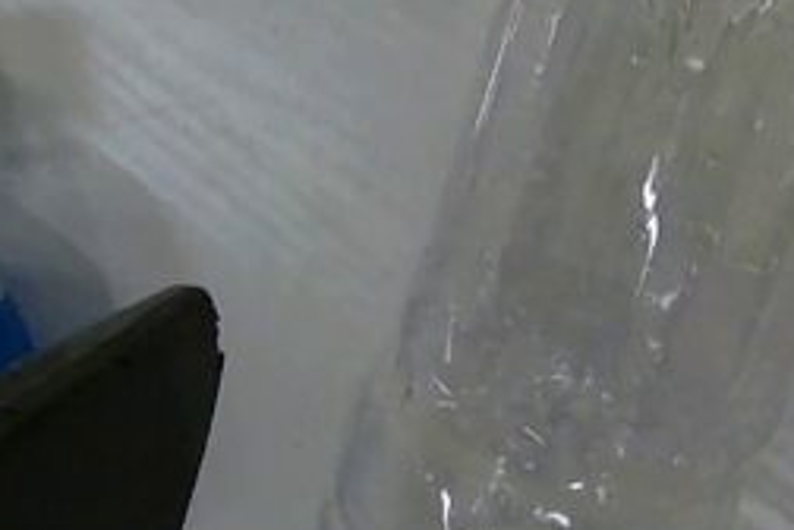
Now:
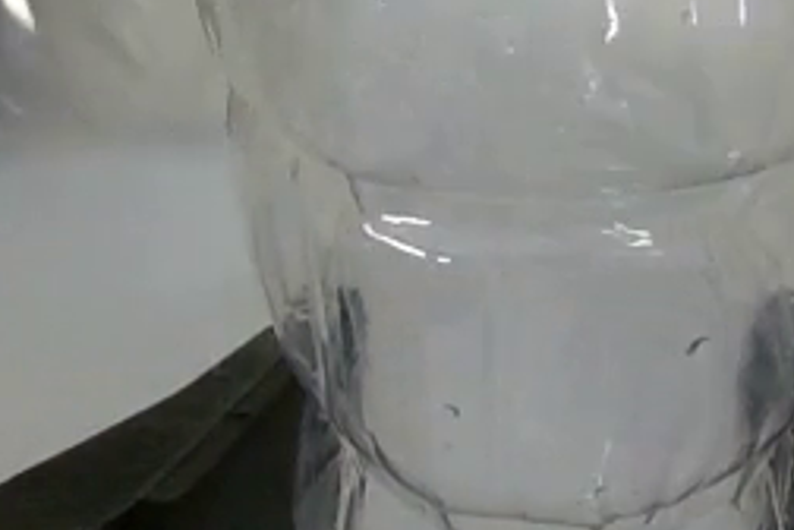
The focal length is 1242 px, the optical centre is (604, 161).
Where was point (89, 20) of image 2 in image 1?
out of view
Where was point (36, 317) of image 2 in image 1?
out of view
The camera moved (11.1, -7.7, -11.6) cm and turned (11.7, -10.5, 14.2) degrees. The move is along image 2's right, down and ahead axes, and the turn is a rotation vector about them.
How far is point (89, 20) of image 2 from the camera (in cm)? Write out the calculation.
In image 1: out of view, so can't triangulate
Depth by eye ≈ 33.6 cm
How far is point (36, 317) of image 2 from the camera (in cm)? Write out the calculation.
In image 1: out of view, so can't triangulate
Depth by eye ≈ 35.1 cm
